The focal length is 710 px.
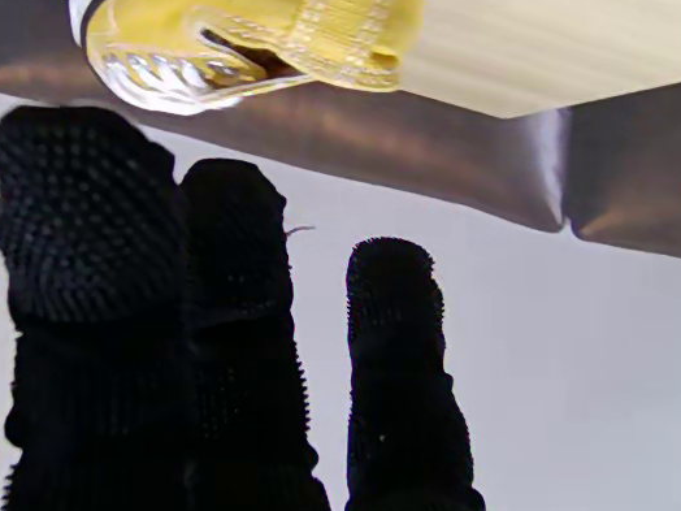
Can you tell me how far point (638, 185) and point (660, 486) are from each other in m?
0.19

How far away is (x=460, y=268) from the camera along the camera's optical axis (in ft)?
1.49

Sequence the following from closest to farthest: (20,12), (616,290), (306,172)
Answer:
1. (20,12)
2. (306,172)
3. (616,290)

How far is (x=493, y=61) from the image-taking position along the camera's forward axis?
1.014 ft

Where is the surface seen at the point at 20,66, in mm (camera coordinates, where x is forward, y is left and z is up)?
(329, 160, 95)

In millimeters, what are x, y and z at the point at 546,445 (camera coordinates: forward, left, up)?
(474, -120, -114)

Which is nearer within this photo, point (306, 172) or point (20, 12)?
point (20, 12)

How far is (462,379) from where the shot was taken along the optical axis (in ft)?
1.47

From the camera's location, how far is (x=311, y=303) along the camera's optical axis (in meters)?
0.41

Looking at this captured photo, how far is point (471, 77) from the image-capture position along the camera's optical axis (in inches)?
12.98

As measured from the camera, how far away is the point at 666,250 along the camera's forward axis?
0.52 m

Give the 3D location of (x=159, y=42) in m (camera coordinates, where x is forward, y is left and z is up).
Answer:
(0.170, 0.045, 0.053)

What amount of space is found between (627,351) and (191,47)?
41.4 centimetres

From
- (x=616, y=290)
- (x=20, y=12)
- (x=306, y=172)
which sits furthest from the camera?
(x=616, y=290)

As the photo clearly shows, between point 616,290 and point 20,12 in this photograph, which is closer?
point 20,12

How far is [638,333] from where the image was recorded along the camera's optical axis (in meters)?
0.51

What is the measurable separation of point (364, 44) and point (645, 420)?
41.9cm

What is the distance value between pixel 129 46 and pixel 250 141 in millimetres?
210

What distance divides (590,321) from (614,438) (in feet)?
0.24

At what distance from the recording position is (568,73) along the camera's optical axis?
12.21 inches

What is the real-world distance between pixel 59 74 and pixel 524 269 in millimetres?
303

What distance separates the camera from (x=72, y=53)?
0.34 metres
